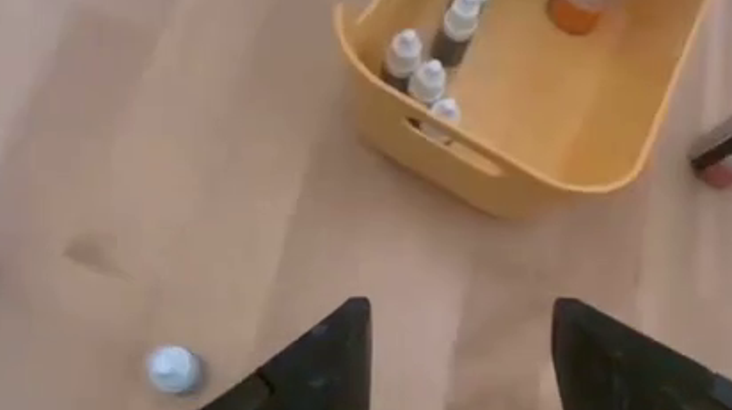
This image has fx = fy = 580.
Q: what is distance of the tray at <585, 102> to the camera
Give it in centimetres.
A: Around 33.1 cm
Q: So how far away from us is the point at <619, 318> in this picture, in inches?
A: Around 11.7 in
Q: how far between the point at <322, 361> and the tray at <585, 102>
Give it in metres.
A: Around 0.297 m
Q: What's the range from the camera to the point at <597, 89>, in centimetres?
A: Around 33.2 cm
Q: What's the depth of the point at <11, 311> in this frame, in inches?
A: Around 10.2 in
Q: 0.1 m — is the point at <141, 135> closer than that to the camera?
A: No
